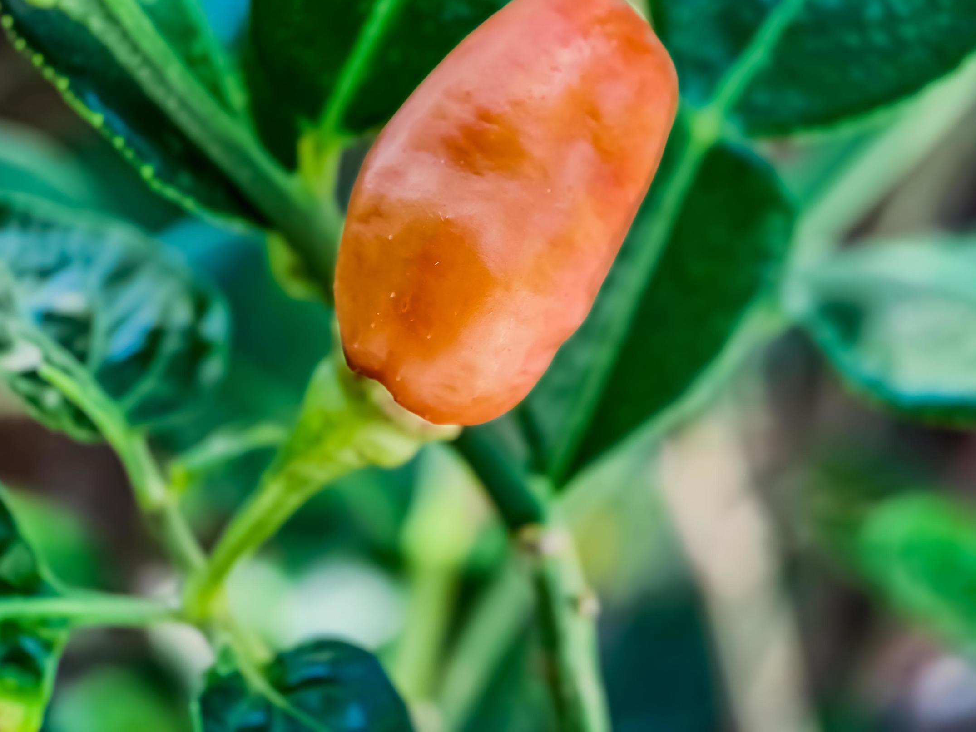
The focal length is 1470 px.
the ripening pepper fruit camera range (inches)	3
